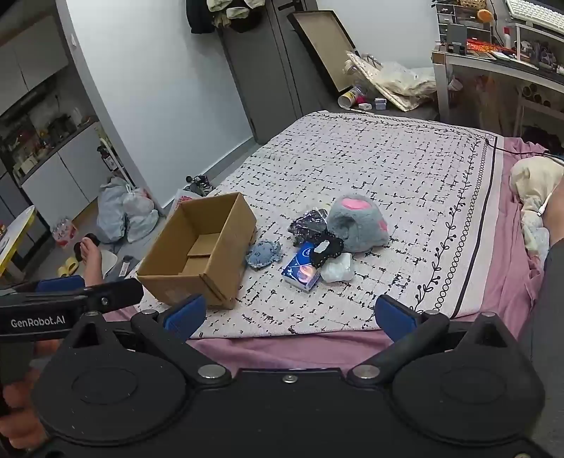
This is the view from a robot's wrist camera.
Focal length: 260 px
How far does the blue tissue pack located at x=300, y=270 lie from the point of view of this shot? about 39.2 centimeters
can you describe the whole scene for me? a black gripper with blue pads faces a bed-like surface with a patterned white cover over pink fabric, holding an open cardboard box and a small pile of soft items and packets. behind it are a grey cabinet, a pale wall and a cluttered desk on the right. a kitchen area shows on the left, and parts of people are visible at the edges.
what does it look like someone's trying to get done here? it looks like a hand-held gripper is about to pack the small items on the bed into a box.
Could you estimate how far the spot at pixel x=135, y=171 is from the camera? about 134.1 centimeters
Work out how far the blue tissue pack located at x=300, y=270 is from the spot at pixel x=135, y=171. about 139.4 centimeters
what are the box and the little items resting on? a white patterned cover over pink fabric
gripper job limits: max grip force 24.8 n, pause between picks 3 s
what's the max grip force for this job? 24.8 n
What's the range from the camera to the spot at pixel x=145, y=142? about 128.8 centimeters
